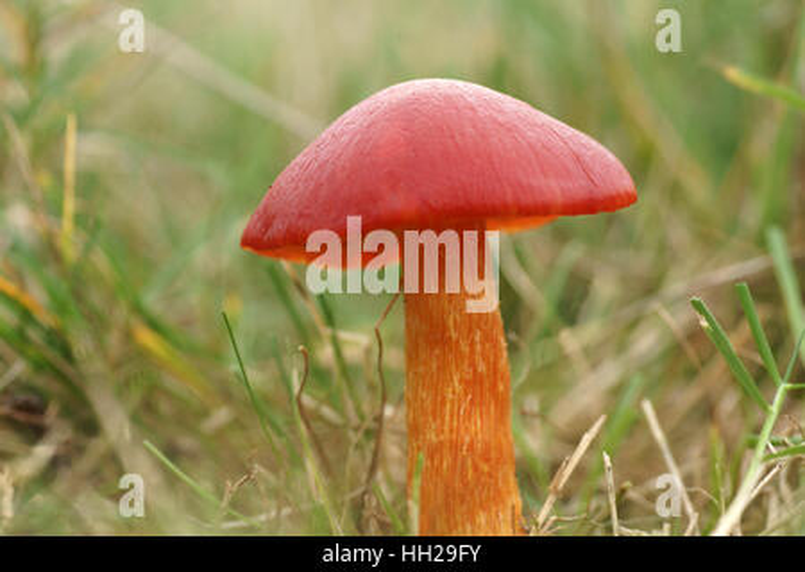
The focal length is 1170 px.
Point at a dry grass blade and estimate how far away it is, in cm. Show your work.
Position in the image: (381, 403)
Opposite edges: (364, 506), (398, 292)
Size in the image = √((398 - 364)² + (506 - 292)²) = 217 px
Physical size ≈ 2.8 cm
Distance = focal length · physical size / size in the image = 1170 · 2.8 / 217 = 15.1 cm
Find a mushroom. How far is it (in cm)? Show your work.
Position in the image: (446, 190)
Opposite edges: (428, 79), (471, 533)
Size in the image = √((471 - 428)² + (533 - 79)²) = 456 px
Physical size ≈ 5.1 cm
Distance = focal length · physical size / size in the image = 1170 · 5.1 / 456 = 13.1 cm
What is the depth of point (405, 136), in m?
0.128
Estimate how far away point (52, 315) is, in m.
0.182
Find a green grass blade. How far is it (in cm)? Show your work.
Position in the image: (251, 390)
Opposite edges: (220, 313), (278, 454)
Size in the image = √((278 - 220)² + (454 - 313)²) = 152 px
Physical size ≈ 2.0 cm
Distance = focal length · physical size / size in the image = 1170 · 2.0 / 152 = 15.4 cm
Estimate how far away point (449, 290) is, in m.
0.145
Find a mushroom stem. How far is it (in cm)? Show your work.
Position in the image: (458, 417)
Opposite edges: (440, 288), (473, 531)
Size in the image = √((473 - 440)² + (531 - 288)²) = 245 px
Physical size ≈ 3.0 cm
Distance = focal length · physical size / size in the image = 1170 · 3.0 / 245 = 14.3 cm
